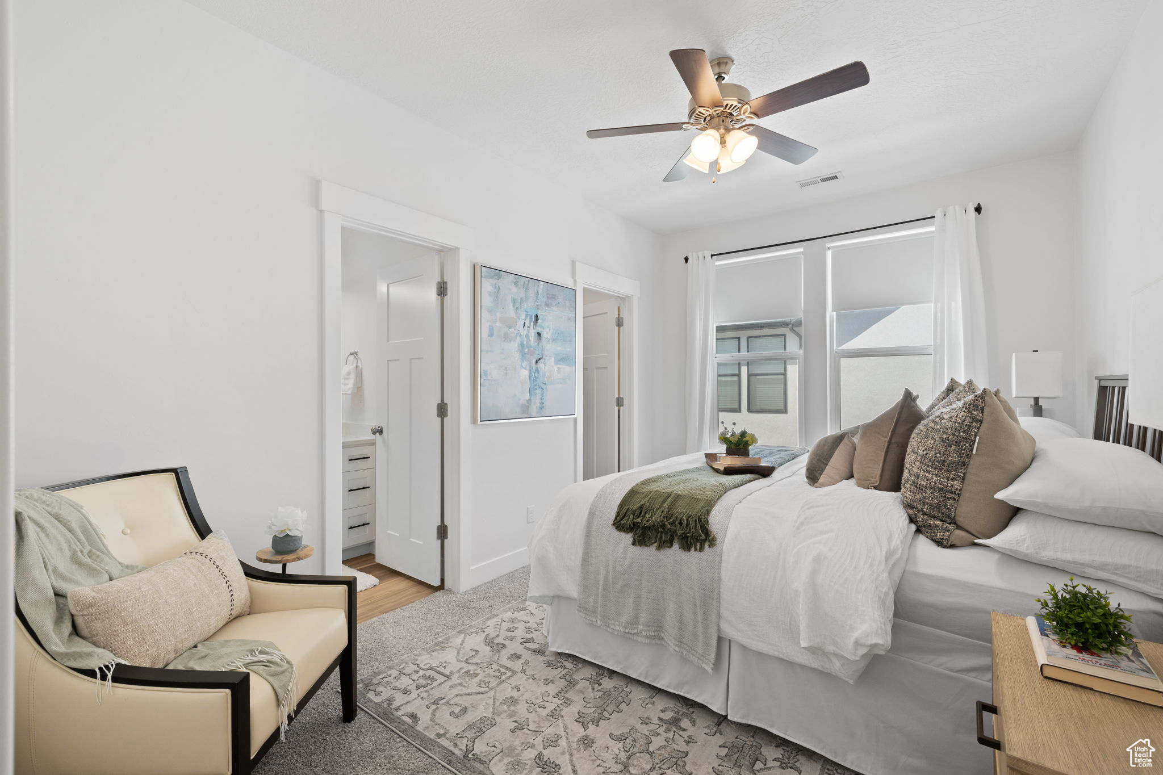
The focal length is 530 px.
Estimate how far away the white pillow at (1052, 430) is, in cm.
254.1
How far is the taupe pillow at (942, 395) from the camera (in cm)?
234.4
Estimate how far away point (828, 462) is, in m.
2.289
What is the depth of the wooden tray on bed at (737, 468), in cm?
249.0
